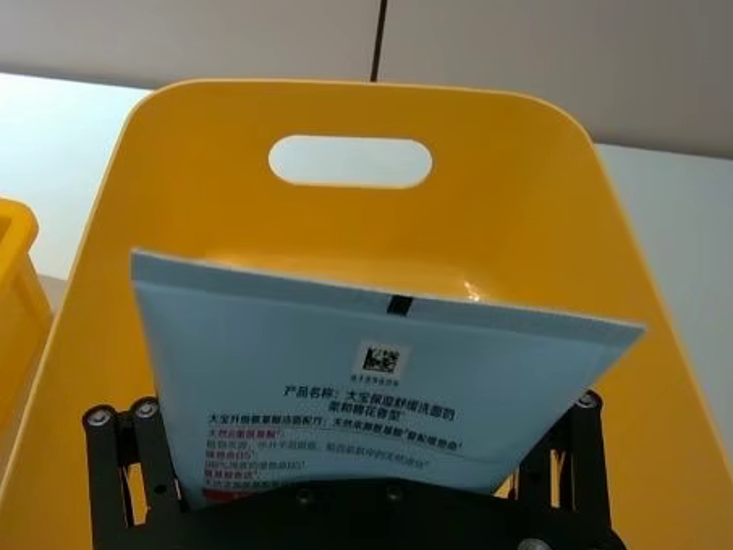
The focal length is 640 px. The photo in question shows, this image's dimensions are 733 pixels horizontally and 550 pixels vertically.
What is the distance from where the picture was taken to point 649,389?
236 millimetres

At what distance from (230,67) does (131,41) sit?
7.1 centimetres

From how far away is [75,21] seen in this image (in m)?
0.419

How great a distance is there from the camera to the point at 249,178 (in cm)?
32.1

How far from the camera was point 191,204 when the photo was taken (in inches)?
12.75

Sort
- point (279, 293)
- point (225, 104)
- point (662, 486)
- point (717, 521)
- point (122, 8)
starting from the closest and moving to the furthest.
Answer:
point (279, 293) → point (717, 521) → point (662, 486) → point (225, 104) → point (122, 8)

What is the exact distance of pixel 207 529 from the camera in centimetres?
11.3

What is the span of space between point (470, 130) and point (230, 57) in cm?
21.0

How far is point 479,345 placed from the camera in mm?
104

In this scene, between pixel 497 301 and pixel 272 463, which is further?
pixel 497 301

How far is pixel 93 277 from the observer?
220 millimetres

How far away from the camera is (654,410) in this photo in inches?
9.16

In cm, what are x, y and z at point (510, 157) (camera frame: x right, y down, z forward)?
(7.1, -5.8, 32.0)

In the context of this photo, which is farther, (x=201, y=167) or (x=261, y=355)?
(x=201, y=167)

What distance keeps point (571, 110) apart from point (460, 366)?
15.48 inches

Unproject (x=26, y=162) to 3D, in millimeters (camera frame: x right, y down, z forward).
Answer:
(-222, -73, 394)

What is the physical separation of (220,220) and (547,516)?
26.2 cm

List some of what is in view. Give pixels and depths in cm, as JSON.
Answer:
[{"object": "refill pouch", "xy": [382, 380], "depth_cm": 10.9}]
